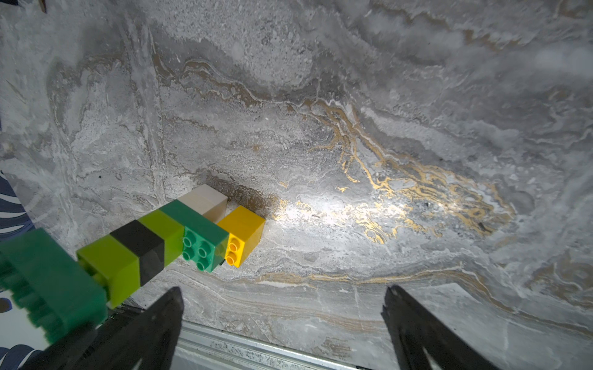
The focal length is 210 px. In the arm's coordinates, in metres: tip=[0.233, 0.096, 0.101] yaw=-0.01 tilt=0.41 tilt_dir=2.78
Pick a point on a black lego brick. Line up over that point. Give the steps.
Black lego brick: at (134, 235)
Going straight down, the gripper lands at: (330, 208)
Error right in the image ≈ -0.127 m
Error up in the image ≈ -0.007 m
Image right, in the arm's axes = (cos(yaw), sin(yaw)) = (cos(-0.01), sin(-0.01)) = (1.000, -0.010)
Image up, in the arm's axes = (-sin(yaw), cos(yaw)) = (0.010, 1.000)
Move = error right × image right + error up × image up = -0.127 × (1.000, -0.010) + (-0.007) × (0.010, 1.000) = (-0.127, -0.006) m
Goal = tip + move = (0.233, 0.096) + (-0.127, -0.006) = (0.106, 0.090) m
Length of the move = √((-0.127)² + (-0.006)²) = 0.127 m
Lined up before moving (within 0.02 m)? 0.127 ≥ 0.02, so no
